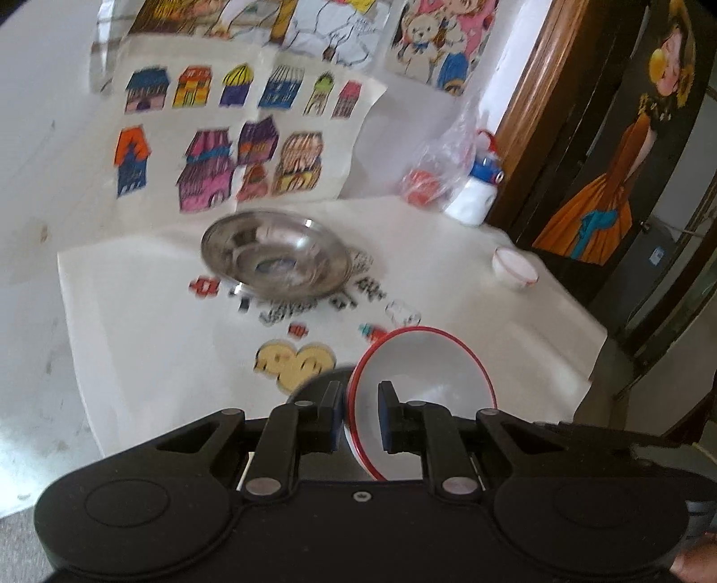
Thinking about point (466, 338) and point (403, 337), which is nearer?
point (403, 337)

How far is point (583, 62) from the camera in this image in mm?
491

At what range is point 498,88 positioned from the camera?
1.901 feet

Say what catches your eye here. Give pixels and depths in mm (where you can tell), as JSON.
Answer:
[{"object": "clear glass", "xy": [403, 313]}, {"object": "blue cap", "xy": [488, 170], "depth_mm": 570}, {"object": "white printed table cover", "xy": [157, 337], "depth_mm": 251}, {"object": "steel dish", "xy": [276, 256], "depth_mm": 367}]

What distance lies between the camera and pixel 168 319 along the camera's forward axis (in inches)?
10.53

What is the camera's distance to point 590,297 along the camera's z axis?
4.532 feet

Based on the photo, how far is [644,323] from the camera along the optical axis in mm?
1793

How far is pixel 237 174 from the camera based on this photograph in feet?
1.268

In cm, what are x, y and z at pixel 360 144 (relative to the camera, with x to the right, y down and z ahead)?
(-0.2, -27.0, 50.2)

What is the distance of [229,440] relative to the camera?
7.7cm

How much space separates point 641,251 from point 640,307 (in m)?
0.780

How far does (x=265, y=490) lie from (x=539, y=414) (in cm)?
35.6

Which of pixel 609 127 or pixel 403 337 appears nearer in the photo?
pixel 403 337

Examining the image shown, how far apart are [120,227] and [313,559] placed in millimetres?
409

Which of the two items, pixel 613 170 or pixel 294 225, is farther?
pixel 613 170

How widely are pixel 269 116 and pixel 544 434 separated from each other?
427 mm

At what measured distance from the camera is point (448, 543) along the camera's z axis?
0.146ft

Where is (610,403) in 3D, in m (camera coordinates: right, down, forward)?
(1.356, 0.510, 1.406)
